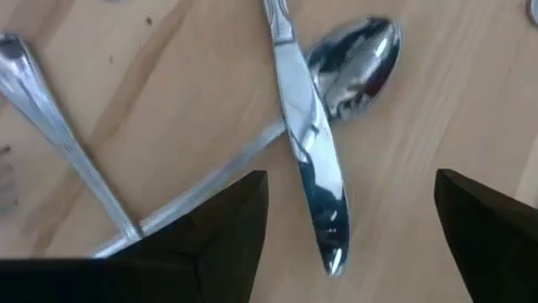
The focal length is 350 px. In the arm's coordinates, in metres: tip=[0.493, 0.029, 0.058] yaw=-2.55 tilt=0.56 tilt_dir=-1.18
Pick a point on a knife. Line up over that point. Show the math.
Knife: at (306, 149)
Spot straight below the gripper: (330, 187)
Gap right in the image ~ -0.010 m
Gap up in the image ~ 0.017 m
Image right, in the arm's axes = (cos(yaw), sin(yaw)) = (cos(-2.55), sin(-2.55)) = (-0.830, -0.558)
Image up, in the arm's axes = (-sin(yaw), cos(yaw)) = (0.558, -0.830)
Move = gap right * image right + gap up * image up = -0.010 * (-0.830, -0.558) + 0.017 * (0.558, -0.830) = (0.018, -0.009) m
Goal = tip + move = (0.493, 0.029) + (0.018, -0.009) = (0.511, 0.020) m
Length of the move = sqrt(0.018**2 + (-0.009)**2) = 0.02012 m
Lined up to begin with (within 0.02 m)? 0.02012 >= 0.02, so no
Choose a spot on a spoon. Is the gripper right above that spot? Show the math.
Spoon: at (346, 51)
Spot straight below the gripper: (330, 187)
Gap right in the image ~ 0.007 m
Gap up in the image ~ 0.058 m
Image right, in the arm's axes = (cos(yaw), sin(yaw)) = (cos(-2.55), sin(-2.55)) = (-0.830, -0.558)
Image up, in the arm's axes = (-sin(yaw), cos(yaw)) = (0.558, -0.830)
Move = gap right * image right + gap up * image up = 0.007 * (-0.830, -0.558) + 0.058 * (0.558, -0.830) = (0.027, -0.052) m
Goal = tip + move = (0.493, 0.029) + (0.027, -0.052) = (0.520, -0.023) m
Length of the move = sqrt(0.027**2 + (-0.052)**2) = 0.059 m
Lined up (within 0.02 m)? 0.059 >= 0.02, so no
